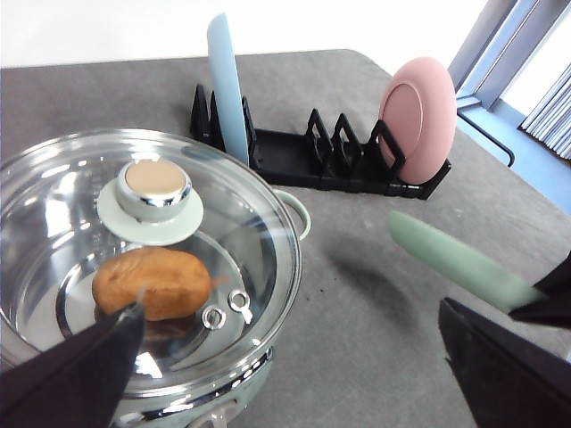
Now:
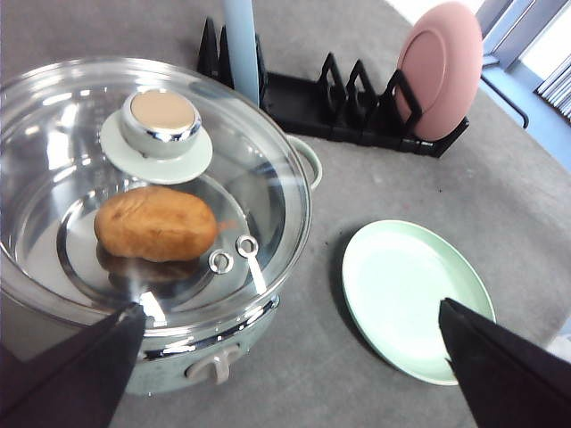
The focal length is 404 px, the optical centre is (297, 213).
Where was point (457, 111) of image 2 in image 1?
[438, 155]
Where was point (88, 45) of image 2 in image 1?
[86, 115]
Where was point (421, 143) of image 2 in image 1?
[407, 186]
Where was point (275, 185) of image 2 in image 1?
[266, 238]
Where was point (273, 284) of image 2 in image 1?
[267, 336]
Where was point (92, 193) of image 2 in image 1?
[91, 255]
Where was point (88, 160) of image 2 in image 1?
[87, 225]
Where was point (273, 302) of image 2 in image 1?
[268, 354]
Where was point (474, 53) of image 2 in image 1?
[447, 102]
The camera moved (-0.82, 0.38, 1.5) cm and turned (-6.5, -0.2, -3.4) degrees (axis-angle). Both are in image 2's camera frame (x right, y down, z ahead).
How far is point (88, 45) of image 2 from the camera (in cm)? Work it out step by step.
Same point in image 1: (86, 115)
Lens distortion: small
With the camera's turn undone = (86, 115) rotated by (6.5, 0.2, 3.4) degrees = (88, 52)
Disparity in y = 52 - 45 = 7 px, too small to triangulate
Depth by eye: about 55.2 cm
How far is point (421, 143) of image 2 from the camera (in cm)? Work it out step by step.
Same point in image 1: (407, 186)
Lens distortion: small
With the camera's turn undone = (407, 186) rotated by (6.5, 0.2, 3.4) degrees = (413, 146)
Disparity in x = 413 - 421 = -8 px, too small to triangulate
Depth by eye: about 66.1 cm
